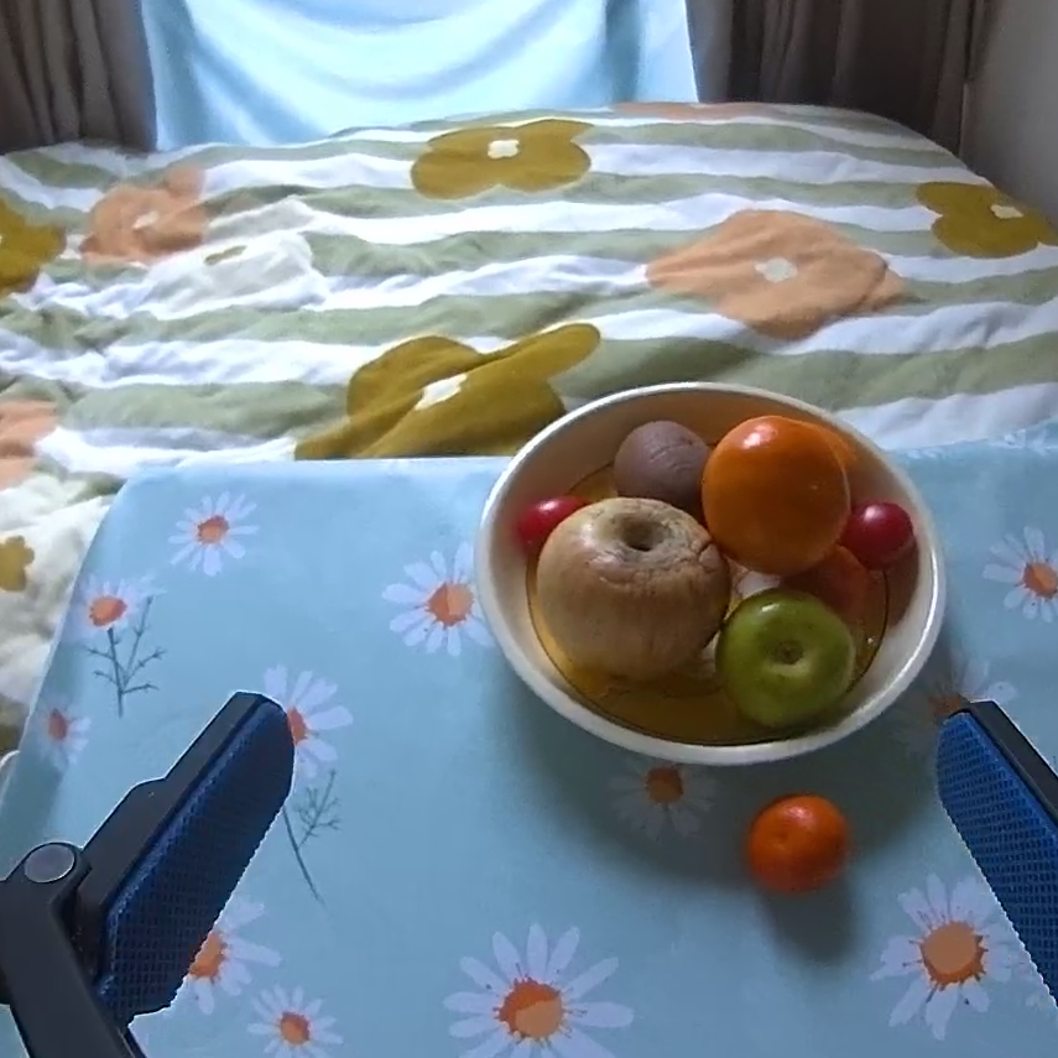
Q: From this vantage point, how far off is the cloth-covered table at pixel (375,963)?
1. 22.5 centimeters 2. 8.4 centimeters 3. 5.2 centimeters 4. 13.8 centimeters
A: 1
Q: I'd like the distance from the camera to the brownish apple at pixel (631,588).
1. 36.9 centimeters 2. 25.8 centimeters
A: 2
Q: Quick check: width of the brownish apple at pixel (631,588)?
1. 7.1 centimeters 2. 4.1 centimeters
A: 1
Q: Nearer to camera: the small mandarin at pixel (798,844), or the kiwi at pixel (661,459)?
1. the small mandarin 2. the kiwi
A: 1
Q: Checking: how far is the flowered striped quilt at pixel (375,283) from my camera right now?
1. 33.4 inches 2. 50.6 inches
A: 1
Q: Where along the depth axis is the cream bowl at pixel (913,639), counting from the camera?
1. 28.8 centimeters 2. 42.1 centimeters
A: 1
